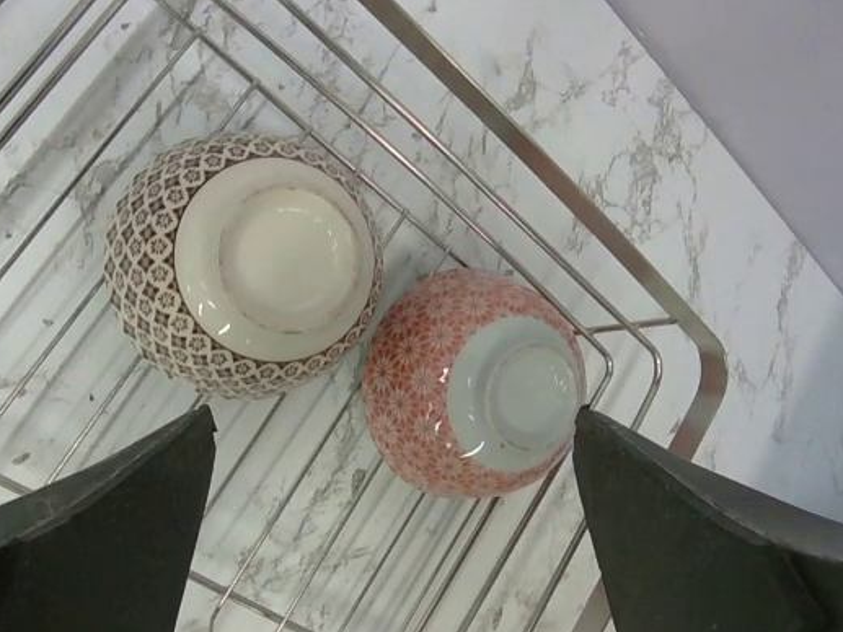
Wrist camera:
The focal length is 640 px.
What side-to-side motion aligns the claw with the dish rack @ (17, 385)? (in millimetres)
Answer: 160 left
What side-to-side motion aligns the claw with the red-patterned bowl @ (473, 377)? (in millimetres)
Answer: 34 right
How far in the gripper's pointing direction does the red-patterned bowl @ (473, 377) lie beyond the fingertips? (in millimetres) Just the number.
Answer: 83
